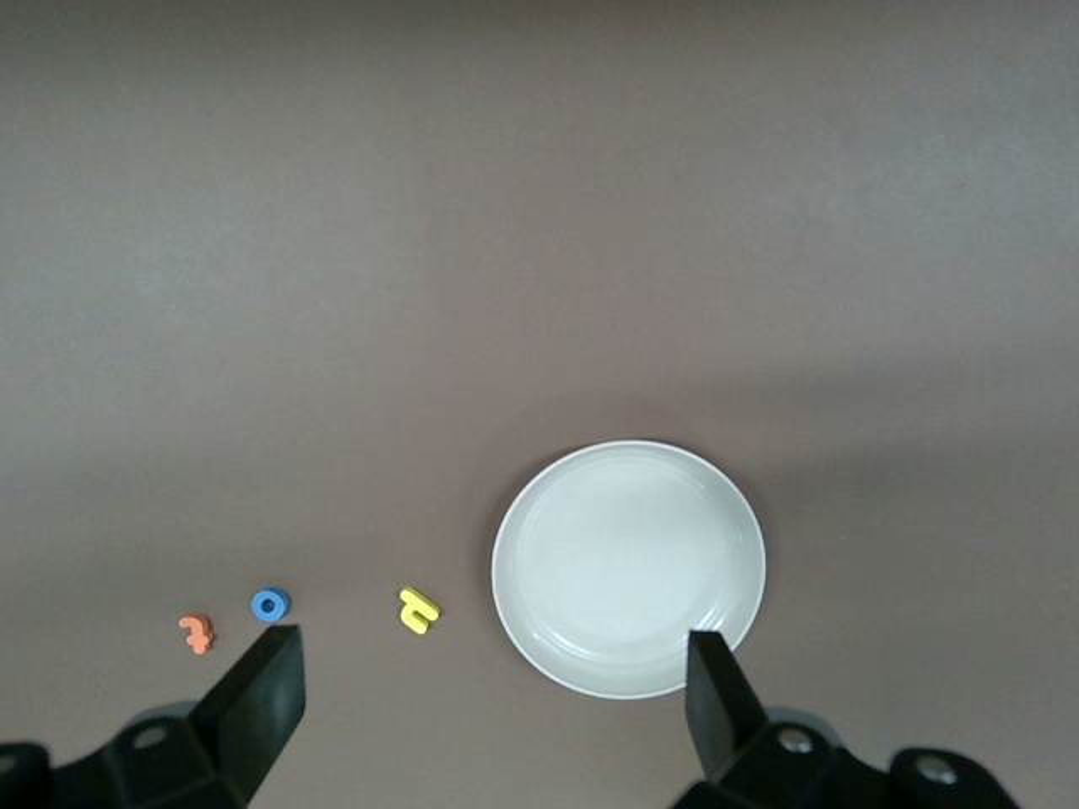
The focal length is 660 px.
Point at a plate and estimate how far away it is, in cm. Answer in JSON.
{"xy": [631, 546], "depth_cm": 48.8}
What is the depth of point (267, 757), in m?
0.129
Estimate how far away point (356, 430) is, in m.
0.477
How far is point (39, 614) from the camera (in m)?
0.499
